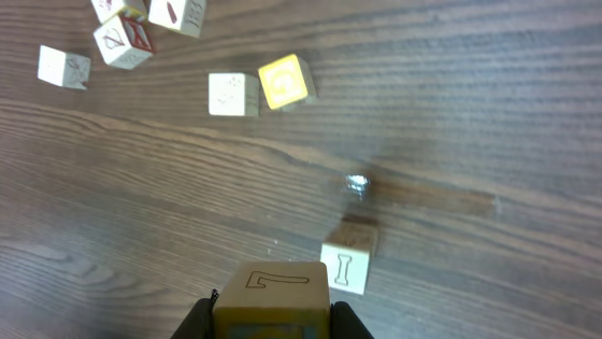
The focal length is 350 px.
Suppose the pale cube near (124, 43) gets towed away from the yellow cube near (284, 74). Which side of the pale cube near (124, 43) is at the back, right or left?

right

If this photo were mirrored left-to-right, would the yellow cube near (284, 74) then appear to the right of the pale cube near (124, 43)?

no

